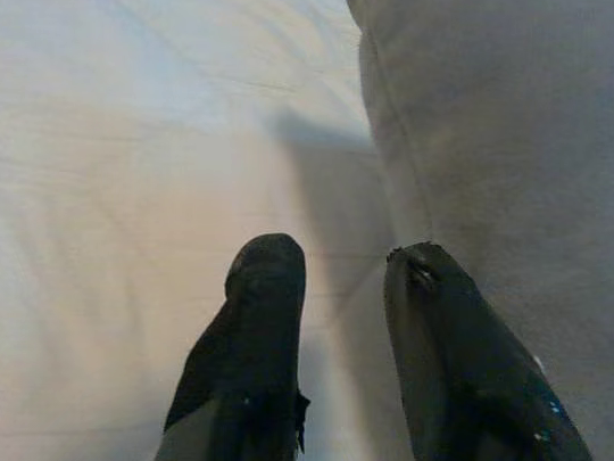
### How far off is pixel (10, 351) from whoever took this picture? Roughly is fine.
16 cm

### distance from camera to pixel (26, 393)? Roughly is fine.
15 cm

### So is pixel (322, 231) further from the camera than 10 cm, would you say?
yes

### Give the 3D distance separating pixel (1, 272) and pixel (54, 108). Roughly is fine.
8 cm

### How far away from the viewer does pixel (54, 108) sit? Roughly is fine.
21 cm

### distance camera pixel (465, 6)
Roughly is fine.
16 cm

